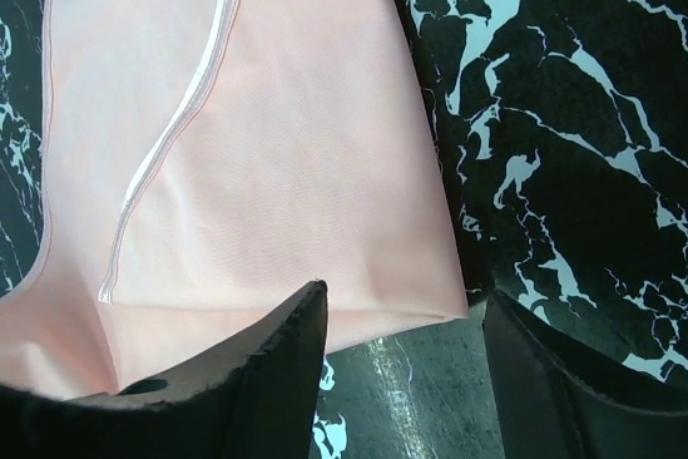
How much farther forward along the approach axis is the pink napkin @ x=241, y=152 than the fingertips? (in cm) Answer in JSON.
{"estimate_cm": 9.1}
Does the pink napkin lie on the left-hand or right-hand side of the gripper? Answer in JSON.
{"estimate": "left"}
